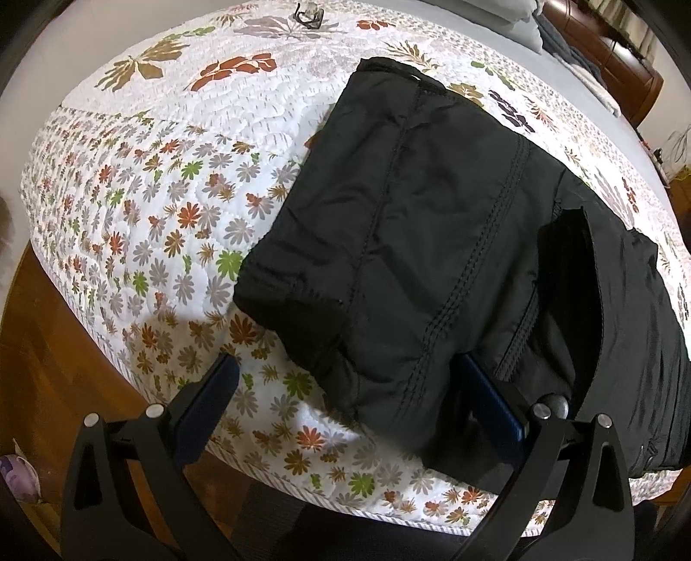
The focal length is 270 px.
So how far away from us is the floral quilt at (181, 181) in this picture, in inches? About 4.8 in from the camera.
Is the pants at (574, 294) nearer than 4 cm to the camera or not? nope
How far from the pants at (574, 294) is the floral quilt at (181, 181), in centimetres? The distance is about 20.7 cm.
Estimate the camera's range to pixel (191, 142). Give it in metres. Maybe 0.132 m.
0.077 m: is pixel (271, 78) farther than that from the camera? yep
